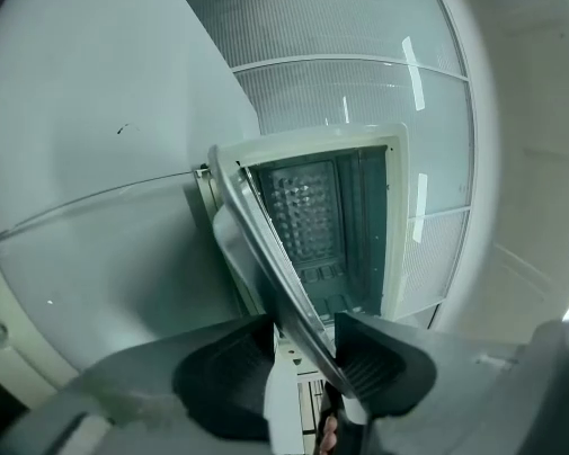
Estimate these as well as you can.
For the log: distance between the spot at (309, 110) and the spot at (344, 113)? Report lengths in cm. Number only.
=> 20.0
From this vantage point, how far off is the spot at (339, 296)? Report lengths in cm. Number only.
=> 36.5
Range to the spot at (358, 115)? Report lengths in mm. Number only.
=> 813
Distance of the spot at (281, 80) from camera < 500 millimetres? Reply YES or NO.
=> NO
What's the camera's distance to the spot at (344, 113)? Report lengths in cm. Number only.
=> 81.6
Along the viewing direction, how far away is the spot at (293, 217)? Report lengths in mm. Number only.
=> 461
